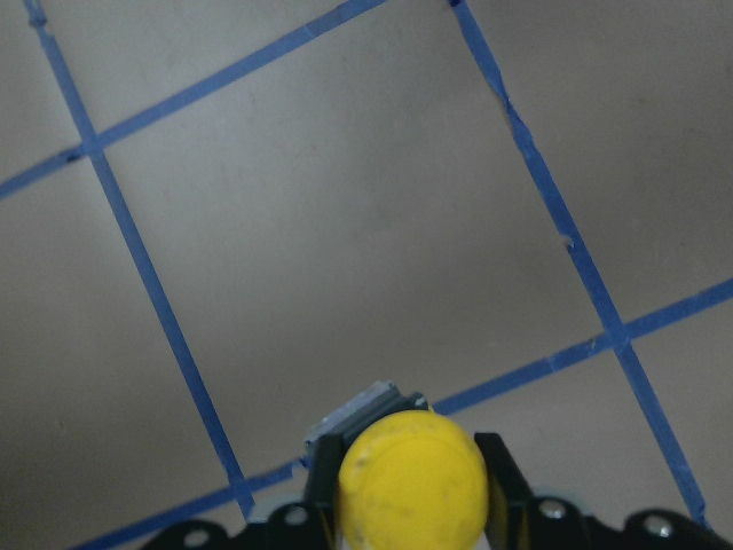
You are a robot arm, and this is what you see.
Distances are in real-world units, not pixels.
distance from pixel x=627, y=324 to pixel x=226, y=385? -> roughly 24 centimetres
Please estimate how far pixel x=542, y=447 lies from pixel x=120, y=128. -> I get 32 centimetres.
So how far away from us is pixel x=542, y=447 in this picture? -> 30 centimetres or so.
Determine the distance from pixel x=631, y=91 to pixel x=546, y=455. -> Close to 21 centimetres.
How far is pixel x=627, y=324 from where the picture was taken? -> Depth: 30 centimetres.
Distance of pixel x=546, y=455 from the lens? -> Pixel x=546, y=455 sits about 30 centimetres away.
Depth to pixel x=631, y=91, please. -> It's roughly 30 centimetres from the lens.
